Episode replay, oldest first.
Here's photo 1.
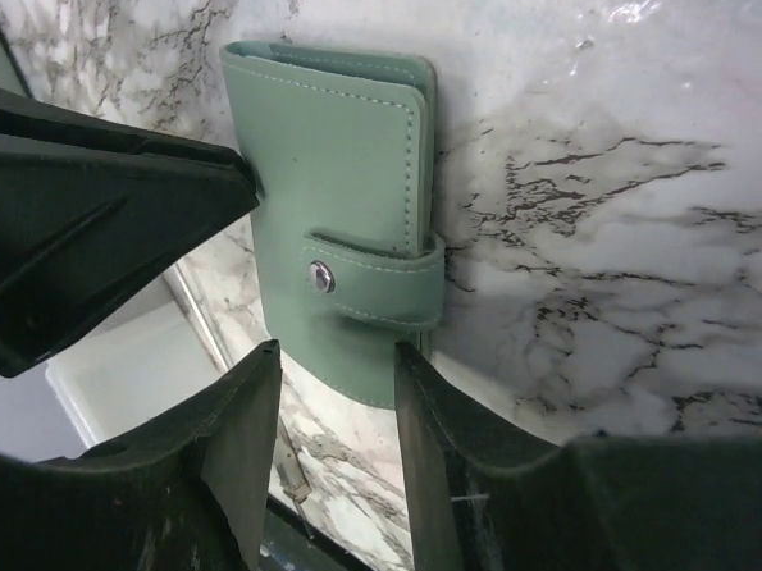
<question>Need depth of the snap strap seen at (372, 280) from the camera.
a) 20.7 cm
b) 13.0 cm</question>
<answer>b)</answer>
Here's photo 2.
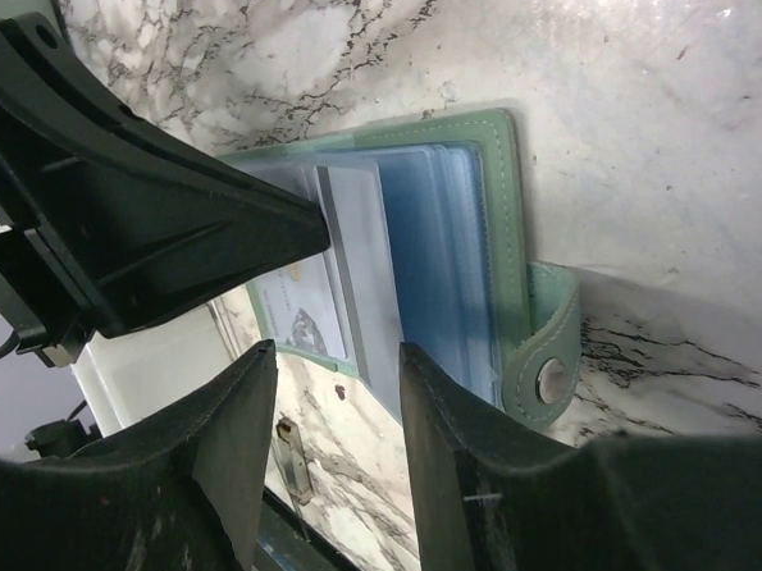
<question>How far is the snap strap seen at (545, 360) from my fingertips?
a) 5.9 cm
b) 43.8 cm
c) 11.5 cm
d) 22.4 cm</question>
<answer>a)</answer>
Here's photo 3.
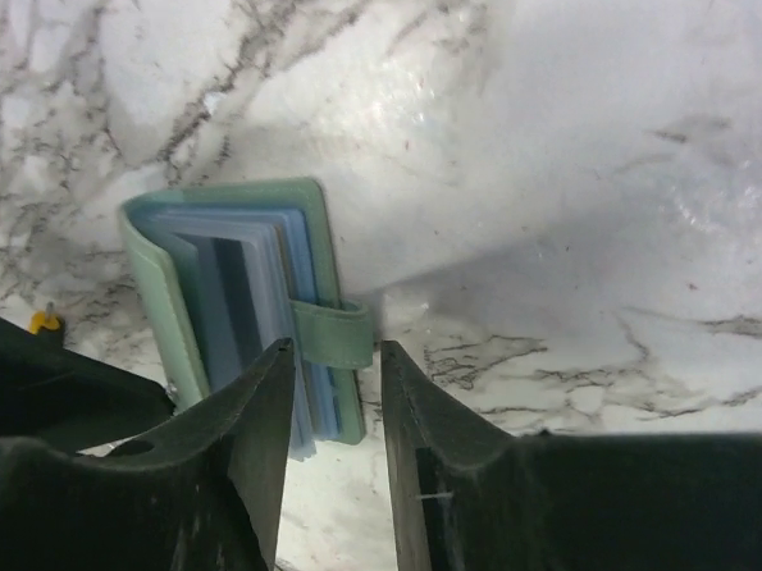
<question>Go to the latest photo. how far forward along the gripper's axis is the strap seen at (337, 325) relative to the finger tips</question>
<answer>1.5 cm</answer>
